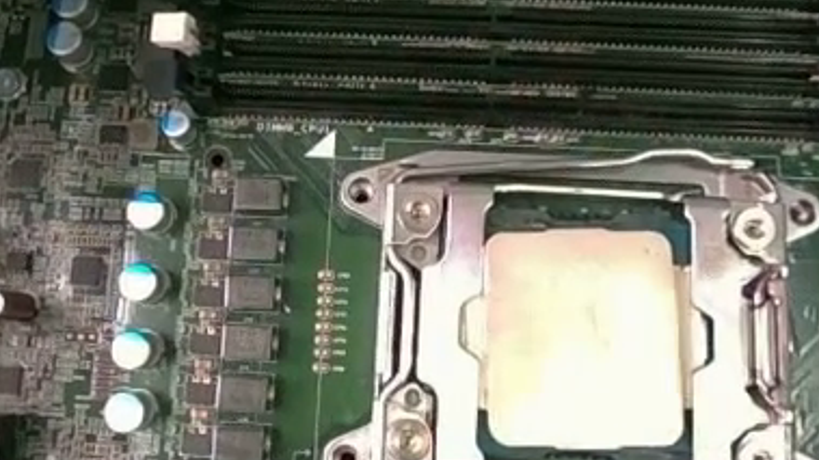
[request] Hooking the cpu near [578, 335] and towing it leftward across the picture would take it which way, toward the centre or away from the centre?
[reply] toward the centre
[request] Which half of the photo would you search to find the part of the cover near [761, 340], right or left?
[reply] right
